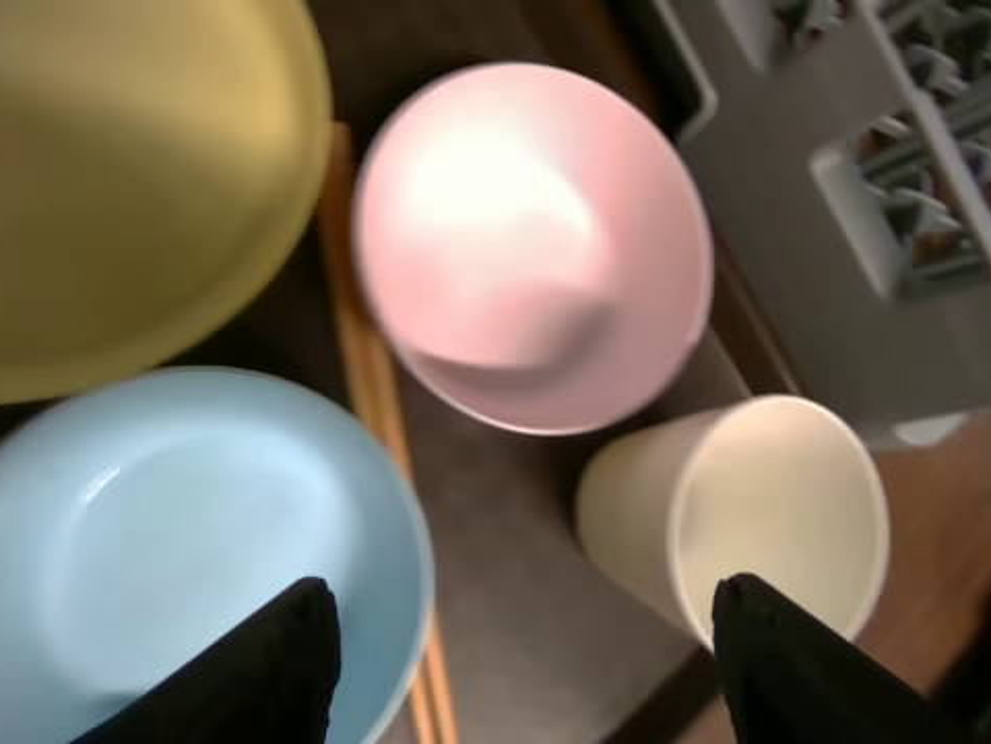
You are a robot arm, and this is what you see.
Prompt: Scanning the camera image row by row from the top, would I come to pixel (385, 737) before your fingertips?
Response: No.

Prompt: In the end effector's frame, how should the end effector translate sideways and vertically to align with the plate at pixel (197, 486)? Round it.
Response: To line the gripper up with the plate at pixel (197, 486) in its own frame, it should move 10 centimetres left and 5 centimetres down.

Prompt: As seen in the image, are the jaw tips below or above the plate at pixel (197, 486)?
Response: In the image, the jaw tips are below the plate at pixel (197, 486).

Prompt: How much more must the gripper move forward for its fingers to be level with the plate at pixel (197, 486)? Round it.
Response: The plate at pixel (197, 486) is 10 centimetres ahead.

